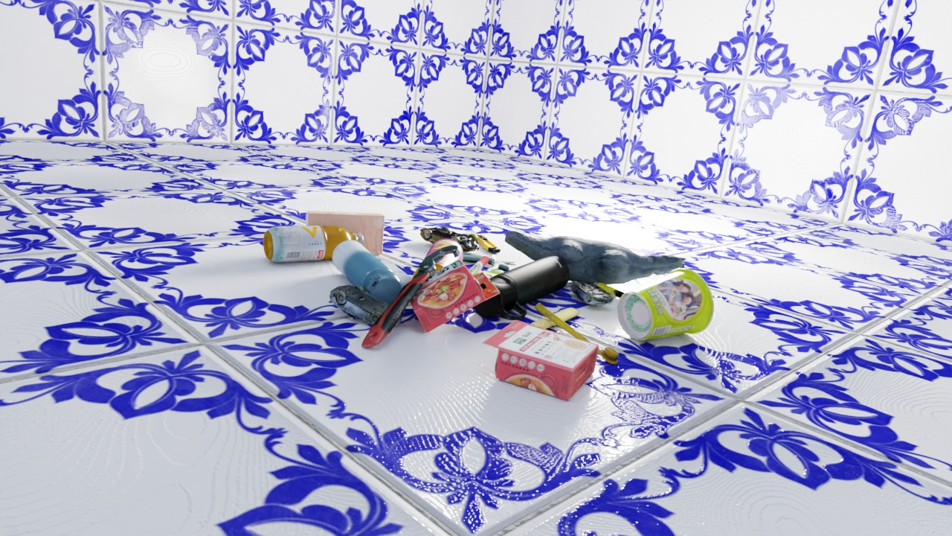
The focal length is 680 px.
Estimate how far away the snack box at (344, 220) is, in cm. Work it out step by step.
Opposite edges: (306, 222), (384, 225)
Real size ≈ 15.9 cm
Size in pixels = √((384 - 306)² + (225 - 222)²) = 78 px
Distance = focal length · real size / size in pixels = 680 · 15.9 / 78 = 138.6 cm
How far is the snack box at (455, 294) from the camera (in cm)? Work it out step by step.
Opposite edges: (414, 313), (485, 275)
Real size ≈ 12.5 cm
Size in pixels = √((485 - 414)² + (313 - 275)²) = 81 px
Distance = focal length · real size / size in pixels = 680 · 12.5 / 81 = 104.9 cm
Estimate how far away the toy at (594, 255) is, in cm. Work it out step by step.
Opposite edges: (505, 240), (684, 266)
Real size ≈ 35.8 cm
Size in pixels = √((684 - 505)² + (266 - 240)²) = 181 px
Distance = focal length · real size / size in pixels = 680 · 35.8 / 181 = 134.5 cm
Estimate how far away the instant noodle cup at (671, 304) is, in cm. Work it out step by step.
Opposite edges: (617, 305), (713, 304)
Real size ≈ 15.5 cm
Size in pixels = √((713 - 617)² + (305 - 304)²) = 96 px
Distance = focal length · real size / size in pixels = 680 · 15.5 / 96 = 109.8 cm
